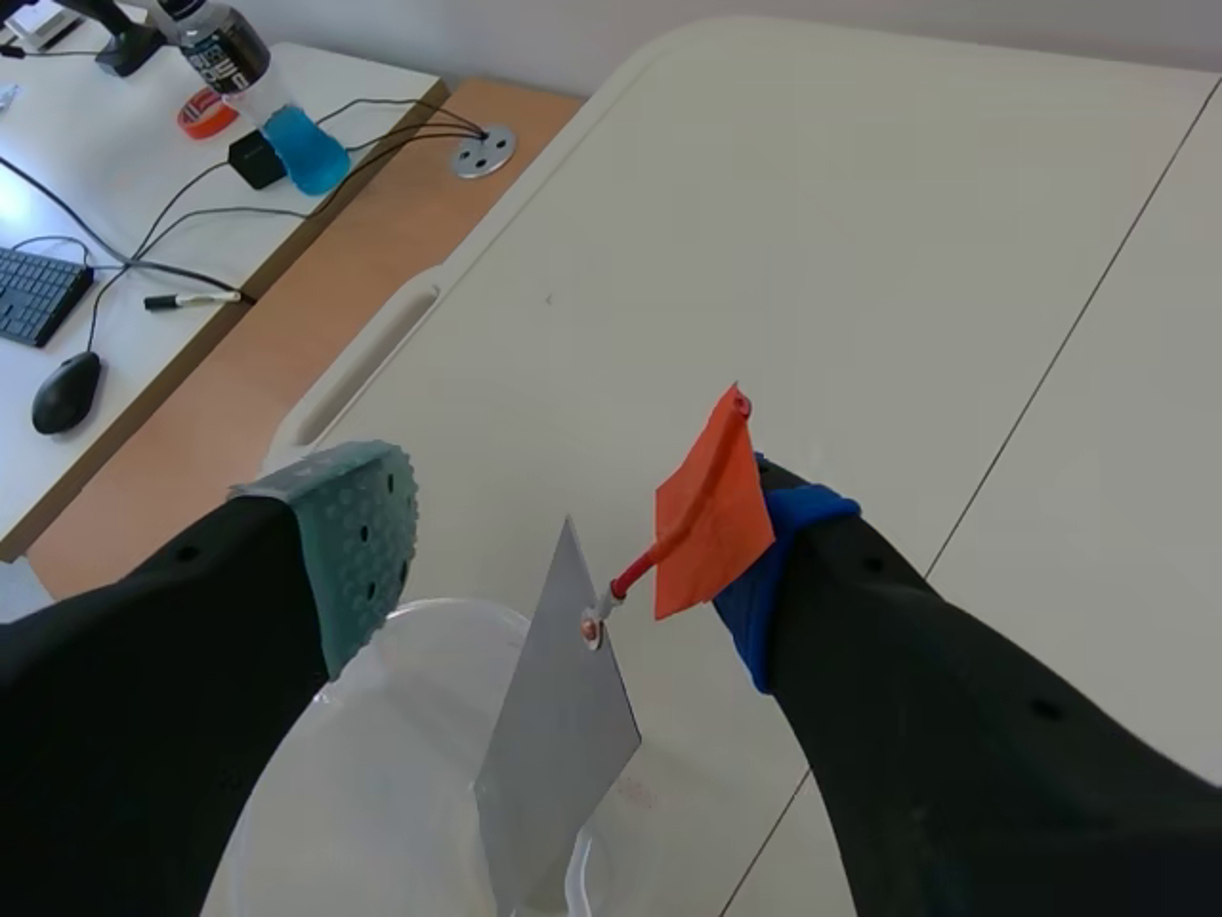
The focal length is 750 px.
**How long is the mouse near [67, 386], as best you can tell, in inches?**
My estimate is 3.6 inches.

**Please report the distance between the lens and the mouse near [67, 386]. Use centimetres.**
Around 77.5 centimetres.

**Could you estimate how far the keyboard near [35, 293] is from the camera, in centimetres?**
Around 90.0 centimetres.

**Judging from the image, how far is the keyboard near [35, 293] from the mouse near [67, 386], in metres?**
0.222 metres or so.

